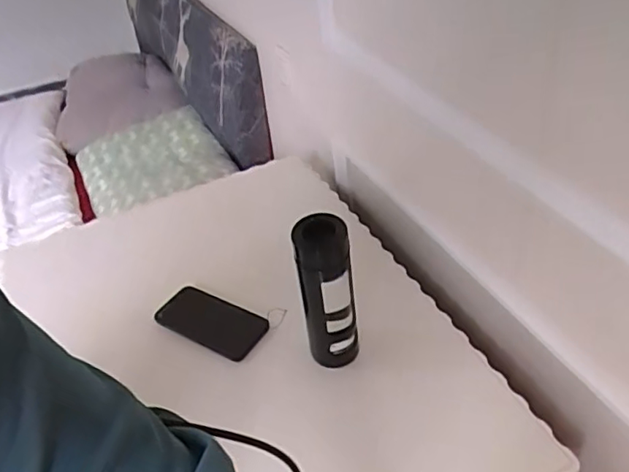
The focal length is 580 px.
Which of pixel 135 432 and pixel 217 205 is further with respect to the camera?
pixel 217 205

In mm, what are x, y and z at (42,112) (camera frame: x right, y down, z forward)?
(-1001, -454, 2167)

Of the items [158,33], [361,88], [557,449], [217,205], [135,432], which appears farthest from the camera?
[158,33]

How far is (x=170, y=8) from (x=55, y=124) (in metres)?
0.578

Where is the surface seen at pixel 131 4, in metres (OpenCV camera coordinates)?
(-0.786, -0.991, 2.516)

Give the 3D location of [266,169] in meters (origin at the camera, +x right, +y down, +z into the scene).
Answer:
(-0.106, -0.145, 1.281)

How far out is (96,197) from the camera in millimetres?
1675

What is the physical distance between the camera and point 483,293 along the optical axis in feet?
2.729

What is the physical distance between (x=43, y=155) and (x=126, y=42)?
95.6 cm

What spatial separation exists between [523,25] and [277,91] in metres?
0.960

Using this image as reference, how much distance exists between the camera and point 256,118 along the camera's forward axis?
1.568m

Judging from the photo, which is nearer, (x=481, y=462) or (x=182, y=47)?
(x=481, y=462)

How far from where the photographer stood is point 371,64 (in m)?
0.942

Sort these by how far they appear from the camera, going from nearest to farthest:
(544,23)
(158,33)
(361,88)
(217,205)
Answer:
1. (544,23)
2. (361,88)
3. (217,205)
4. (158,33)

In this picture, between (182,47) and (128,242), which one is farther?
(182,47)

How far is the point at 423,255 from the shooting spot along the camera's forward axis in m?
0.966

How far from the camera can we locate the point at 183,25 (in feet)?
6.220

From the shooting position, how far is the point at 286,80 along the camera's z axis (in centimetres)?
138.8

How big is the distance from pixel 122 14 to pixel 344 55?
6.188 feet

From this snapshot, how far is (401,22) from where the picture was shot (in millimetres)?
748

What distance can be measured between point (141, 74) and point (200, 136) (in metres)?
0.635

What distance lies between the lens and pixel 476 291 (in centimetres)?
84.6

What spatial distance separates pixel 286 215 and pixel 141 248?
1.396ft
